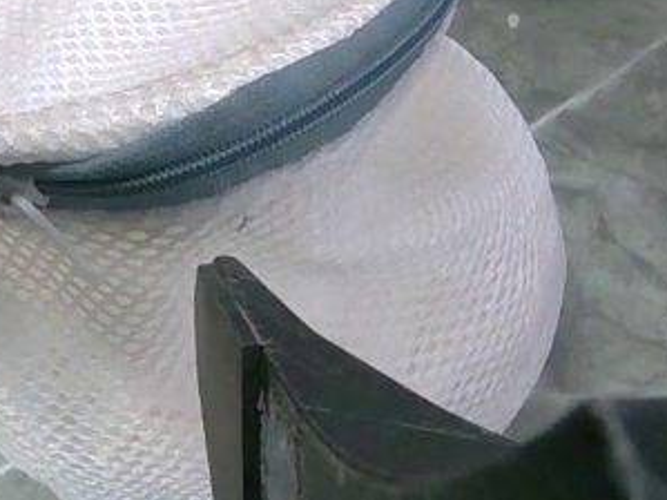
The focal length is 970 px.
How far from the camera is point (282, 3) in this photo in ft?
0.638

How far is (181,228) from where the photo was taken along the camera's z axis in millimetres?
159

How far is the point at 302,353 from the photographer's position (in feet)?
0.335

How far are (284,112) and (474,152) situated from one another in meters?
0.077

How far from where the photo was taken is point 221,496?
0.131m

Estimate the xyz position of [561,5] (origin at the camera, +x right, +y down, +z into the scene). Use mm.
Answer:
(72, -80, 332)

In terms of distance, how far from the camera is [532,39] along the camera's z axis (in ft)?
1.081

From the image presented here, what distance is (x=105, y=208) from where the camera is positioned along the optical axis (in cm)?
15.1

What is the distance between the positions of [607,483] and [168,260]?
0.129 m

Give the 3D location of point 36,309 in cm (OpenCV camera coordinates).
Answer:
(-5.4, 1.1, 17.3)

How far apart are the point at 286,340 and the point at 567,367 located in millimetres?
204

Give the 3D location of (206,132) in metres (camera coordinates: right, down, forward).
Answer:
(-0.019, -0.017, 0.144)

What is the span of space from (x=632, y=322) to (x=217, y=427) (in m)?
0.194

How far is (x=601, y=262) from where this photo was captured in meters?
0.305

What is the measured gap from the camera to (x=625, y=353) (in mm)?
298

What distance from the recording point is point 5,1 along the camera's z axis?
211 millimetres

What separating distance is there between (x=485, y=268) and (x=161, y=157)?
90 mm
